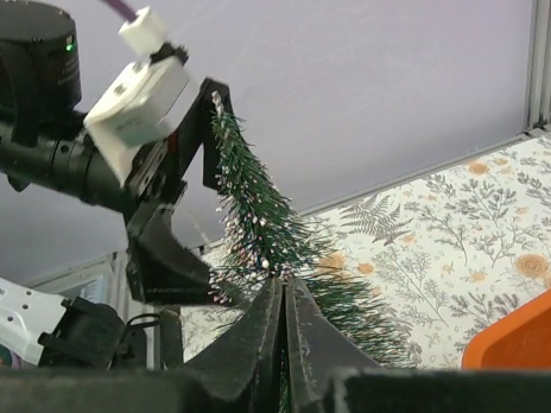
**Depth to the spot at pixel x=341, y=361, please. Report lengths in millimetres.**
approximately 80 millimetres

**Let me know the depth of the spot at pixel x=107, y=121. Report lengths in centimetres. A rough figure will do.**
approximately 25 centimetres

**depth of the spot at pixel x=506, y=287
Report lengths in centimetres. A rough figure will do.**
approximately 55 centimetres

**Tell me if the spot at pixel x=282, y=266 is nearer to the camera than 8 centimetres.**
no

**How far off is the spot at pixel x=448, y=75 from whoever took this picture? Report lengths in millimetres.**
approximately 767 millimetres

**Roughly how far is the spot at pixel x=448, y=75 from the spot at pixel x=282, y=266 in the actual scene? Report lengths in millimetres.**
approximately 714 millimetres

